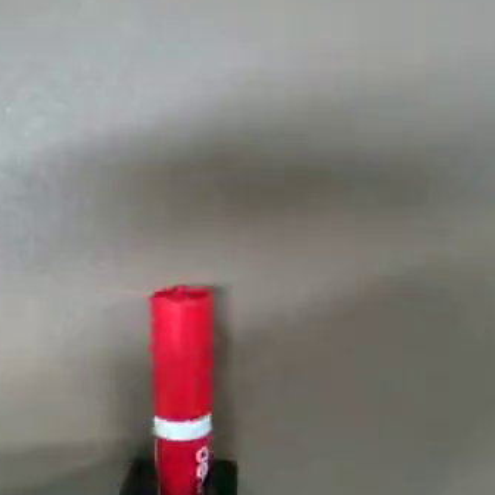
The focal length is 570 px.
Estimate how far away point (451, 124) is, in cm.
14.1
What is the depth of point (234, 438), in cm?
15.8
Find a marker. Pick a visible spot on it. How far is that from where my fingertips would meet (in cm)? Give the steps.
Where the fingertips would meet: pixel (186, 491), depth ≈ 15.6 cm
Marker: pixel (181, 311), depth ≈ 13.1 cm
Forward = object depth - fingertip depth = 13.1 - 15.6 = -2.5 cm
Right of the fingertips ≈ 0.0 cm
Down from the fingertips ≈ -4.9 cm
Total distance = √(forward² + right² + down²) = √((-2.5)² + 0.0² + (-4.9)²) = 5.5 cm
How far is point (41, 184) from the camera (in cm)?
14.3
